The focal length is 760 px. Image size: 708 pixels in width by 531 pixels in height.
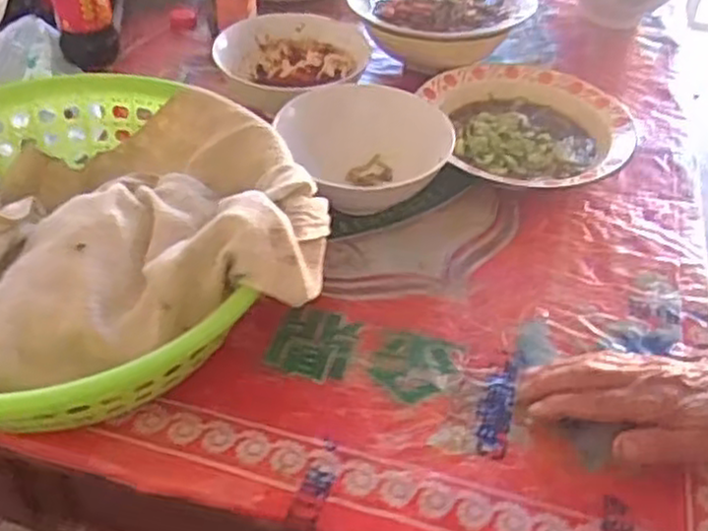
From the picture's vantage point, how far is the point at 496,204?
677 mm

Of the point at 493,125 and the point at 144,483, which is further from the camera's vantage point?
the point at 493,125

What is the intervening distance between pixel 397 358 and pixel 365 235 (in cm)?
13.4

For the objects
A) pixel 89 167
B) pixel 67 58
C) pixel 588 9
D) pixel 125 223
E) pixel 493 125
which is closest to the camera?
pixel 125 223

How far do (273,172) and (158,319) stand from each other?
132mm

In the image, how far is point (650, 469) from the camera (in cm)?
48.7

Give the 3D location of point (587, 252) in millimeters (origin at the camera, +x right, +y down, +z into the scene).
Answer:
(197, -11, 641)

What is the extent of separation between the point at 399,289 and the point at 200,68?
40.3cm

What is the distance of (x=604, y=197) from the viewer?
69.2 centimetres

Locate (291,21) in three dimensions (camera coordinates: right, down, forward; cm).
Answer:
(-6.6, -26.1, 79.9)

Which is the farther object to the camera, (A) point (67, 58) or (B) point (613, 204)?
(A) point (67, 58)

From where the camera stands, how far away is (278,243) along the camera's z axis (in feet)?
1.48

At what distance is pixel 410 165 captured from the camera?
0.70 meters

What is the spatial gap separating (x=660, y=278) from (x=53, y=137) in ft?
1.72

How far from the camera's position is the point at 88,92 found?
0.62 metres

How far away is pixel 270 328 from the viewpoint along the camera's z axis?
565 mm

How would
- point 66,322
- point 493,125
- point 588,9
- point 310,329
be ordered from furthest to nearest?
point 588,9
point 493,125
point 310,329
point 66,322

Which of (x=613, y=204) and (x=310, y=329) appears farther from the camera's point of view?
(x=613, y=204)

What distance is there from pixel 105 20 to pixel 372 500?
1.944 ft

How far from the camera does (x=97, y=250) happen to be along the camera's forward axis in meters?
0.48

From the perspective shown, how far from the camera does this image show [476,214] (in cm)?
66.4

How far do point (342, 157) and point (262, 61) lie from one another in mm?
196

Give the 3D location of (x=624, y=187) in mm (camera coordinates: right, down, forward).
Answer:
(252, -73, 703)
